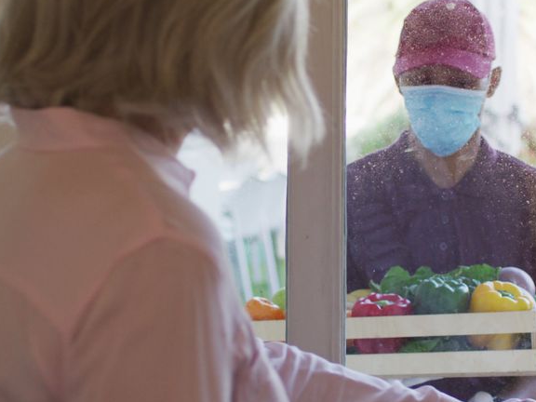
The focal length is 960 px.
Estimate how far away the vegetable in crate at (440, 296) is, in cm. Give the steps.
Edge pixels: (409, 295), (470, 295)
Actual size ≈ 8.4 cm
Apparent size = 470 − 409 = 61 px
Depth = focal length × actual size / apparent size = 960 × 8.4 / 61 = 132.2 cm
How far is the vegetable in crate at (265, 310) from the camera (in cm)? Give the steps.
Edge pixels: (245, 309), (284, 309)
Actual size ≈ 5.7 cm
Apparent size = 284 − 245 = 39 px
Depth = focal length × actual size / apparent size = 960 × 5.7 / 39 = 140.3 cm
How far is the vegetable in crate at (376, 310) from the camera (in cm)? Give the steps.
Edge pixels: (349, 313), (410, 313)
Actual size ≈ 8.6 cm
Apparent size = 410 − 349 = 61 px
Depth = focal length × actual size / apparent size = 960 × 8.6 / 61 = 135.3 cm
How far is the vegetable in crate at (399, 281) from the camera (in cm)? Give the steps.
Edge pixels: (370, 288), (436, 274)
Actual size ≈ 9.5 cm
Apparent size = √((436 − 370)² + (288 − 274)²) = 67 px
Depth = focal length × actual size / apparent size = 960 × 9.5 / 67 = 136.1 cm
